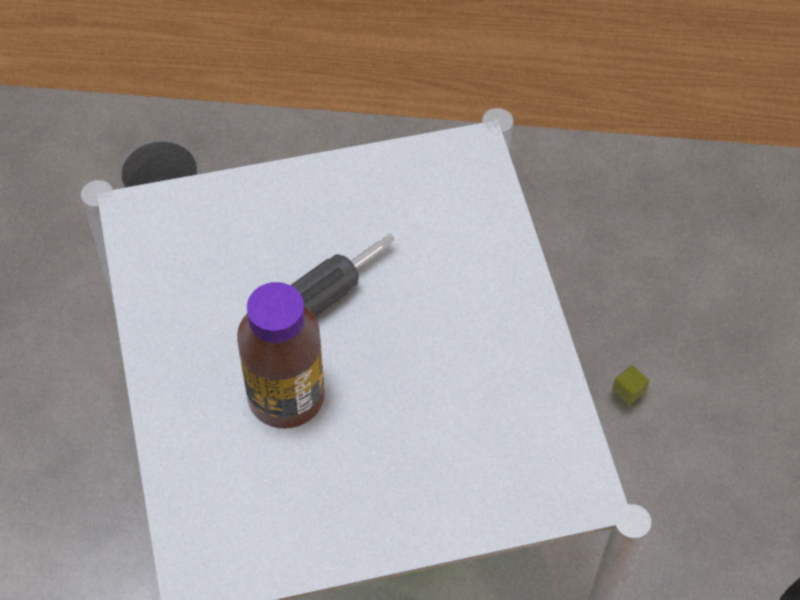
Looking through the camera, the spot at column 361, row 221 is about 37 inches away.
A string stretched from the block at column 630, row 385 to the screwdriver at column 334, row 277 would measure 15 inches.
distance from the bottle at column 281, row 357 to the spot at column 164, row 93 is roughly 67 inches
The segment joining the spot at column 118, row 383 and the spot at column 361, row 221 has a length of 14 inches.
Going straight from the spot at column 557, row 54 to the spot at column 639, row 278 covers 51 inches.
